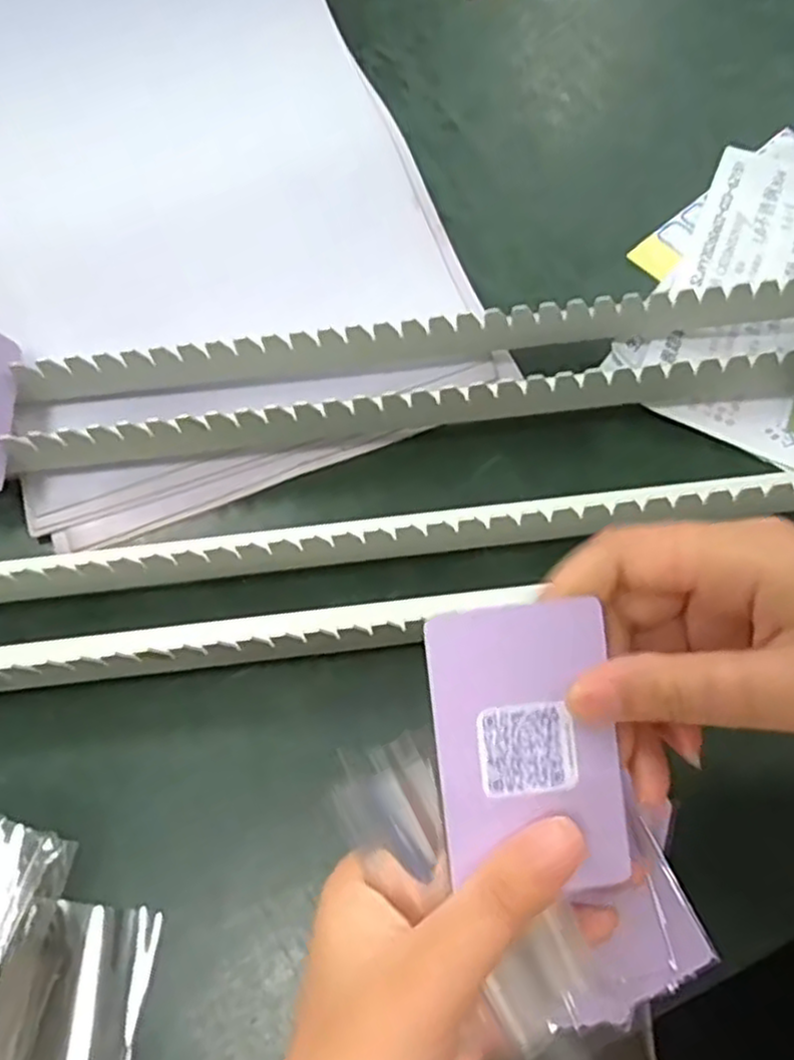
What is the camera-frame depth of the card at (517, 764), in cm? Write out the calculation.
Opposite edges: (535, 602), (568, 894)
Actual size across the view ≈ 8.8 cm
Size in pixels = √((568 − 535)² + (894 − 602)²) = 294 px
Focal length ≈ 750 px
Distance = focal length × actual size ÷ size in pixels = 750 × 8.8 ÷ 294 = 22.4 cm
